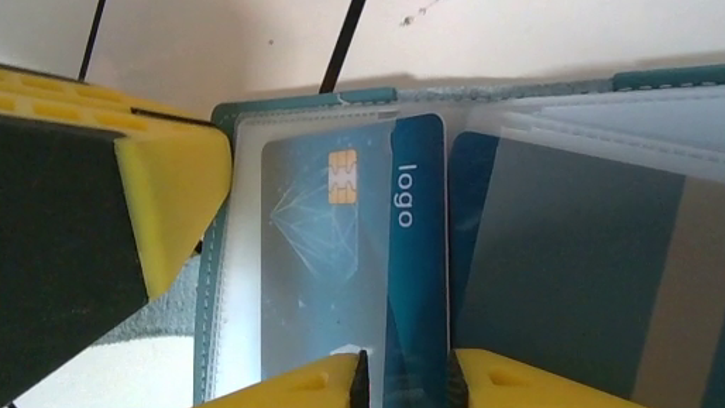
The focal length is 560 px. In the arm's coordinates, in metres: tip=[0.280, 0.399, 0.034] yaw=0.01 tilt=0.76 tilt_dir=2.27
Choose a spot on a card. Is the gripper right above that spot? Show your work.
Card: at (648, 285)
Where the gripper would land: (425, 372)
Error right in the picture ≈ 0.036 m
Error up in the picture ≈ 0.016 m
Picture right, in the arm's axes = (cos(yaw), sin(yaw)) = (cos(0.01), sin(0.01)) = (1.000, 0.010)
Picture up, in the arm's axes = (-sin(yaw), cos(yaw)) = (-0.010, 1.000)
Move = error right · picture right + error up · picture up = 0.036 · (1.000, 0.010) + 0.016 · (-0.010, 1.000) = (0.036, 0.016) m
New position = tip + move = (0.280, 0.399) + (0.036, 0.016) = (0.316, 0.415) m
Length of the move = √(0.036² + 0.016²) = 0.039 m
Lined up (within 0.02 m)? 0.039 ≥ 0.02, so no
